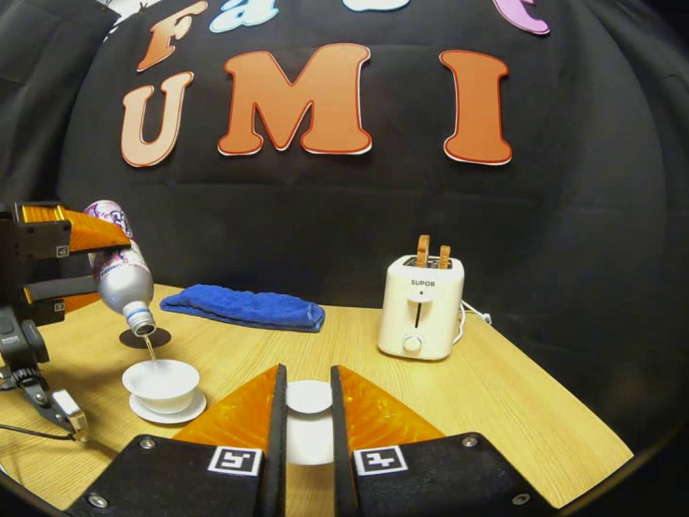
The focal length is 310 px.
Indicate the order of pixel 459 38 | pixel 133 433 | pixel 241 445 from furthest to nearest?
pixel 459 38
pixel 133 433
pixel 241 445

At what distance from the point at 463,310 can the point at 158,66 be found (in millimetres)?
1199

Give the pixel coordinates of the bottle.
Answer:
(128, 283)

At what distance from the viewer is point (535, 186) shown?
0.488 meters

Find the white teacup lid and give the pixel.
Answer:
(308, 406)

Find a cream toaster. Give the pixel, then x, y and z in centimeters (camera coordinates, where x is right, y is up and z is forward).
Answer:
(420, 305), at (10.8, -7.5, 40.5)

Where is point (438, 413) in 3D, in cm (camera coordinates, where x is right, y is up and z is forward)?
(11.3, -20.1, 28.8)

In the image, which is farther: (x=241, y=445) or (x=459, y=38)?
(x=459, y=38)

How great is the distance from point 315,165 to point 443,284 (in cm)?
39.1

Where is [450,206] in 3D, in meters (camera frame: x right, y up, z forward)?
(0.214, 0.113, 0.560)

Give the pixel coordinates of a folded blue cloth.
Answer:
[246,307]

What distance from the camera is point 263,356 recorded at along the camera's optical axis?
43.9 centimetres

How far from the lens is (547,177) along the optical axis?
475mm

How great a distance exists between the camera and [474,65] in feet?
1.485

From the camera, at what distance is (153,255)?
0.723m

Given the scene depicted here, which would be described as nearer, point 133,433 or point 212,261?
point 133,433

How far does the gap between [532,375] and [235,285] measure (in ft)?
2.213

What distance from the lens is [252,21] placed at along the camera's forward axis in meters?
0.563

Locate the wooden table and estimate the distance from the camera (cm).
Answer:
(509, 418), 25.4 cm

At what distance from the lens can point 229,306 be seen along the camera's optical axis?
0.572m

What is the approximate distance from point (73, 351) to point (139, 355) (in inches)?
5.00

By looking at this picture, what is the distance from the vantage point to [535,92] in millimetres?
430
